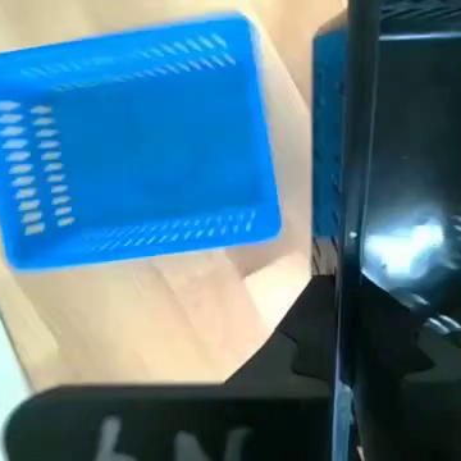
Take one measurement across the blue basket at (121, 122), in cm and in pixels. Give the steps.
True size ≈ 10.8 cm
Opposite edges: (106, 37), (138, 256)
Size in pixels = √((138 − 106)² + (256 − 37)²) = 221 px
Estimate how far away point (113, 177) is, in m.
0.263
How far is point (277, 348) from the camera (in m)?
0.067
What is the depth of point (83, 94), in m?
0.248
